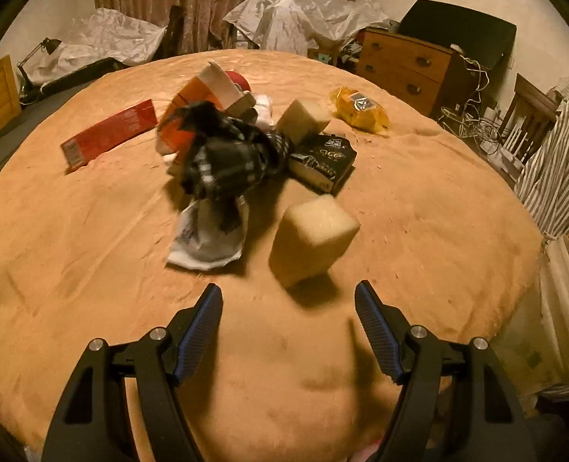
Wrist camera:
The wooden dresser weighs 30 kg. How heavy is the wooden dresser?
30 kg
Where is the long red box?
The long red box is on the table, to the left of the pile of objects.
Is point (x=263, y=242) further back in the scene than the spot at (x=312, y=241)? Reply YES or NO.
YES
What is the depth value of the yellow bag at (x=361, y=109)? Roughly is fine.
It's roughly 26 cm from the lens.
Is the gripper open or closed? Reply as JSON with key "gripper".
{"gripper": "open"}
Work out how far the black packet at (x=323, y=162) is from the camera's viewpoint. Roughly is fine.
18 cm, roughly.
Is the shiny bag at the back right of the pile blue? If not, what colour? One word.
Yellow
